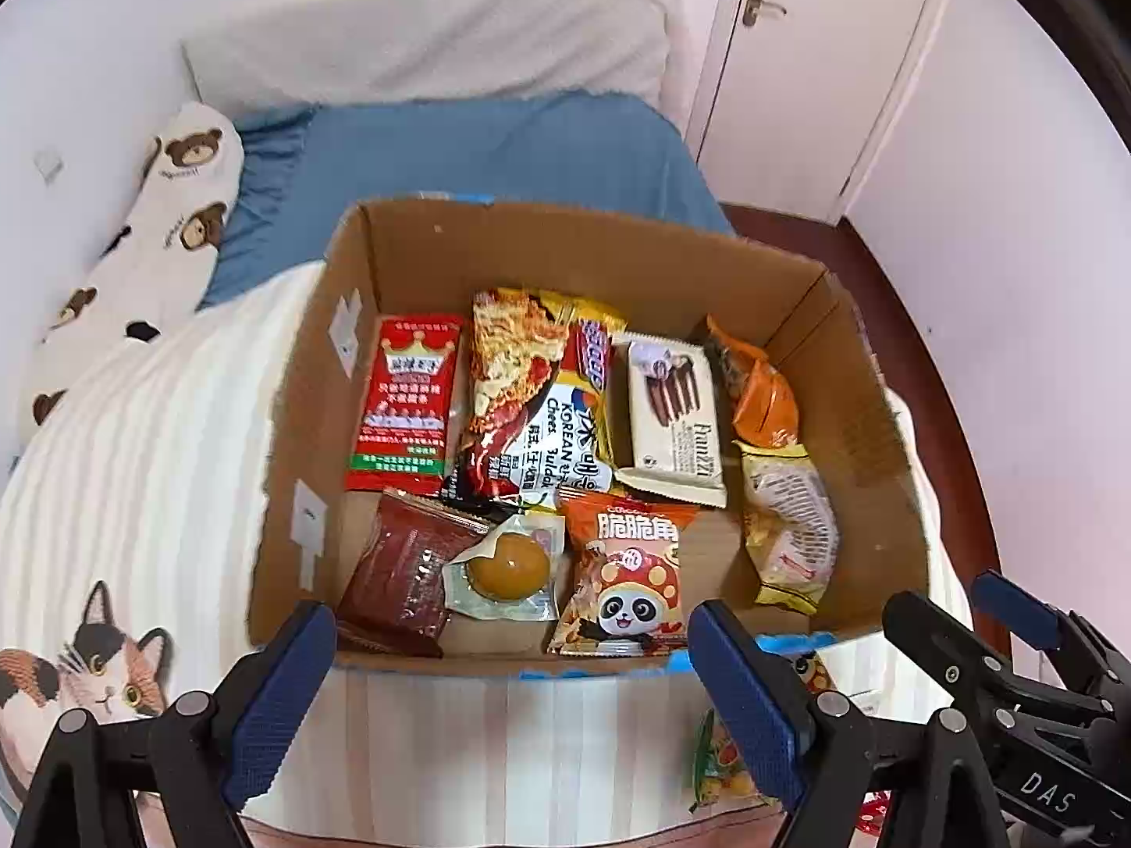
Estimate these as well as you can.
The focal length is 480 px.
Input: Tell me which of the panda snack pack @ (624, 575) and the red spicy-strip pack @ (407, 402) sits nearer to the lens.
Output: the panda snack pack
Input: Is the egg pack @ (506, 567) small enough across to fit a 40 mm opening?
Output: no
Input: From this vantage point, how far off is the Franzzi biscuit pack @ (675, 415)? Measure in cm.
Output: 27.5 cm
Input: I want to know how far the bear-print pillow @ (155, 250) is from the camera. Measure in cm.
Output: 73.5 cm
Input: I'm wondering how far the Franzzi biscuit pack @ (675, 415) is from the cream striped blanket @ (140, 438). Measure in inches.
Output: 14.1 in
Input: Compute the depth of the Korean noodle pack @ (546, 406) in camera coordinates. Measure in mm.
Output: 257 mm
